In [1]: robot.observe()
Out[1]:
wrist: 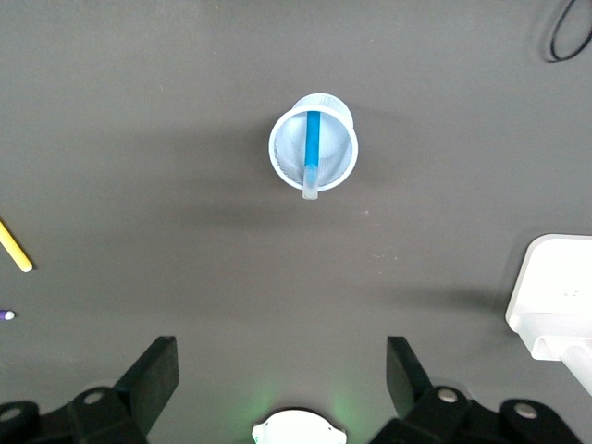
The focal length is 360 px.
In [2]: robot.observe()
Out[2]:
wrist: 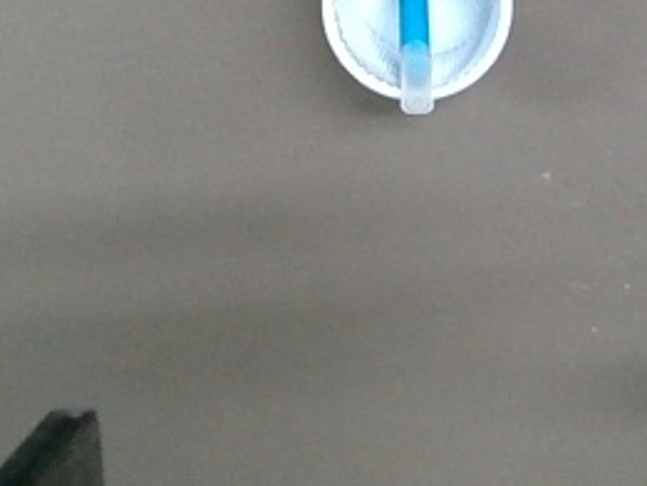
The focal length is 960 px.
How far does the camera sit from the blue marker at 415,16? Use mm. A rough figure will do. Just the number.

466

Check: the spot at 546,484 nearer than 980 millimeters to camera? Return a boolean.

true

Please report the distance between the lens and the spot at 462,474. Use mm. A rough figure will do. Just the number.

637

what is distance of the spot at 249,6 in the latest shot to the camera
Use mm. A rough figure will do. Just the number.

553

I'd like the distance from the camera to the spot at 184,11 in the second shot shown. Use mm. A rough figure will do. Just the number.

559

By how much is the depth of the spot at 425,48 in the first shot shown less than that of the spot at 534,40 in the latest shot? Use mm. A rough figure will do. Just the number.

139

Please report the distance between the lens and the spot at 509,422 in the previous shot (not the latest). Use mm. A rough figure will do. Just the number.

92

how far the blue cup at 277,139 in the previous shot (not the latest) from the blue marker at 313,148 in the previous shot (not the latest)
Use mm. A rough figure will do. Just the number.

39

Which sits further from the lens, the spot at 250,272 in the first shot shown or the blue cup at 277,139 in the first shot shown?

spot at 250,272 in the first shot shown

